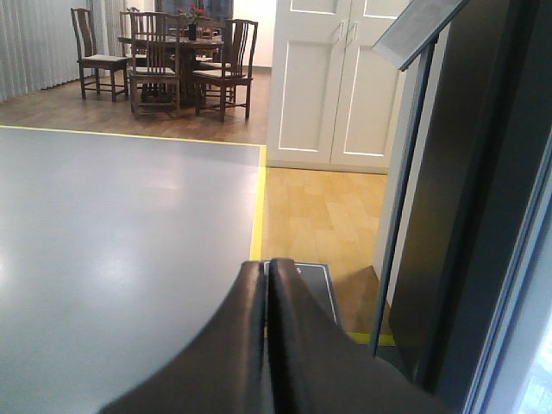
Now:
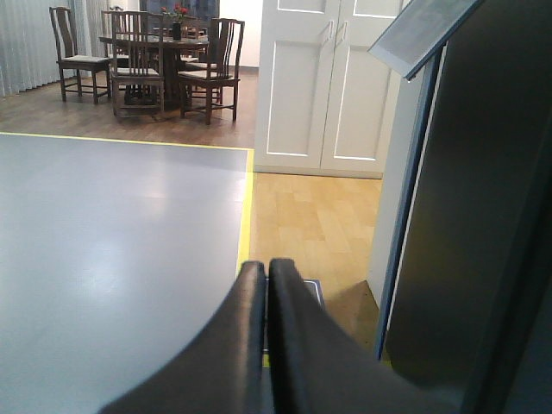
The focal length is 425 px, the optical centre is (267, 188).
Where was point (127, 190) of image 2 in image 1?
[146, 181]
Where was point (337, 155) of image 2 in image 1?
[347, 151]
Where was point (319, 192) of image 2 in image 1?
[329, 186]
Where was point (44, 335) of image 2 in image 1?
[76, 306]
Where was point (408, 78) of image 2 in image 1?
[402, 69]
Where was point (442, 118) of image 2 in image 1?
[440, 109]
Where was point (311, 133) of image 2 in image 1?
[322, 129]
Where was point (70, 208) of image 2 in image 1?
[94, 197]
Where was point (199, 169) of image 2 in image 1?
[214, 163]
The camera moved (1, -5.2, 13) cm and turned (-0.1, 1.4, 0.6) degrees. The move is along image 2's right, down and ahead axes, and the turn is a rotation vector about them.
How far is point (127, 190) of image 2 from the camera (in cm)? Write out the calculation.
Match in image 1: (146, 181)
Lens distortion: small
Corrected for the turn = (146, 181) rotated by (0.1, -1.4, -0.6) degrees = (135, 182)
Parallax in x = 135 − 127 = 8 px, too small to triangulate
Estimated depth ≈ 268.3 cm
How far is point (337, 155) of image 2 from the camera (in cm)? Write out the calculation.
Match in image 1: (347, 151)
Lens distortion: small
Corrected for the turn = (347, 151) rotated by (0.1, -1.4, -0.6) degrees = (336, 150)
Parallax in y = 150 − 155 = -5 px, too small to triangulate
Estimated depth ≈ 309.2 cm
